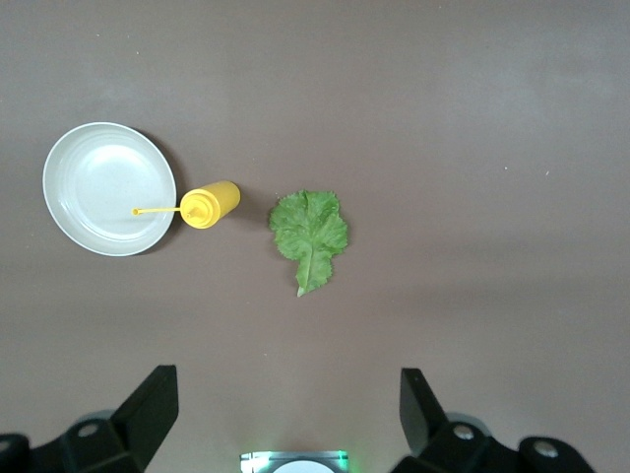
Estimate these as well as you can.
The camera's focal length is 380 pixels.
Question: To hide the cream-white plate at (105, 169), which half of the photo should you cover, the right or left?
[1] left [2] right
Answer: 1

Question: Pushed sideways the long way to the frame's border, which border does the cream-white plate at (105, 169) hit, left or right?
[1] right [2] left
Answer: 1

